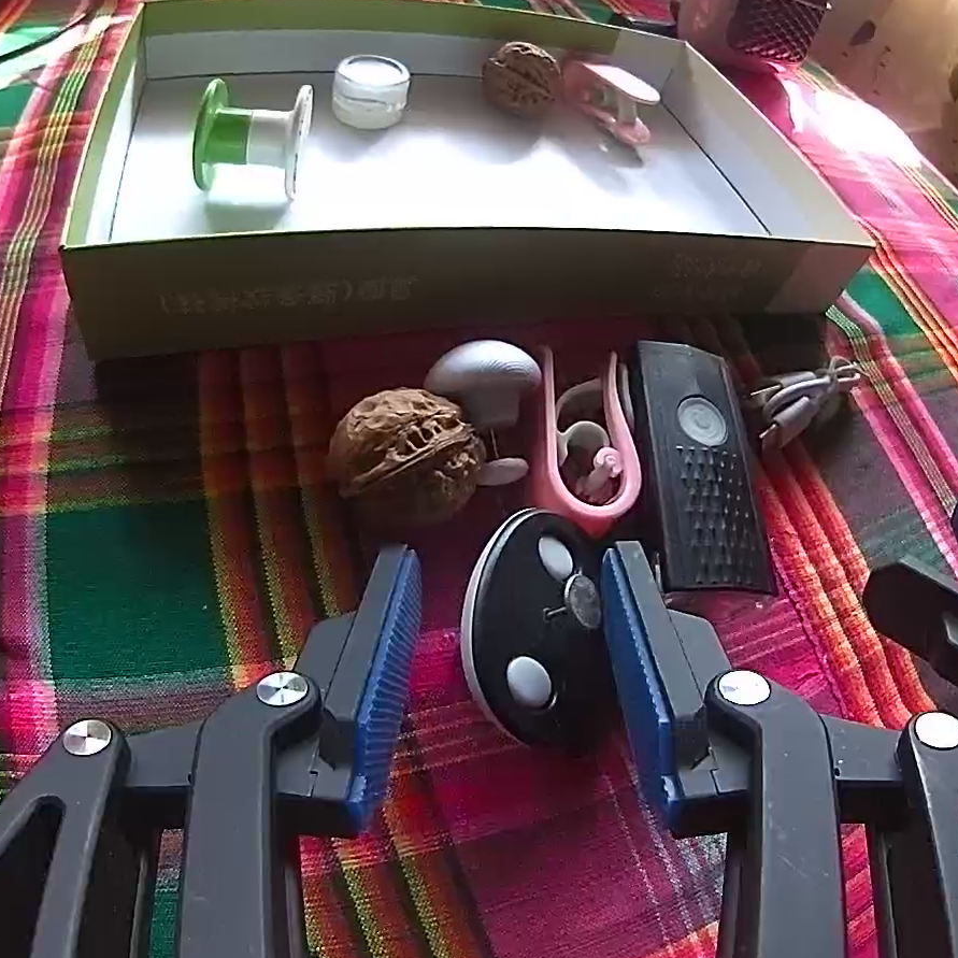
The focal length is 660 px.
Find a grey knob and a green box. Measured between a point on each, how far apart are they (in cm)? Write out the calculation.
Grey knob: at (483, 373), depth ~ 13.8 cm
Green box: at (456, 292), depth ~ 15.8 cm
Offset in the image plane ~ 2.1 cm
Depth offset = 15.8 - 13.8 = 2.0 cm
Distance = sqrt(offset in the image plane**2 + depth offset**2) = sqrt(2.1**2 + 2.0**2) = 2.9 cm
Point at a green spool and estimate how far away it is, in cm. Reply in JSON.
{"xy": [252, 147], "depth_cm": 16.5}
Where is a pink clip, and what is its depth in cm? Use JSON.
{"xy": [585, 448], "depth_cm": 14.4}
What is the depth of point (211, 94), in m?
0.16
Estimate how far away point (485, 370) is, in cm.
13.8
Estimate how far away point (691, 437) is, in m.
0.14
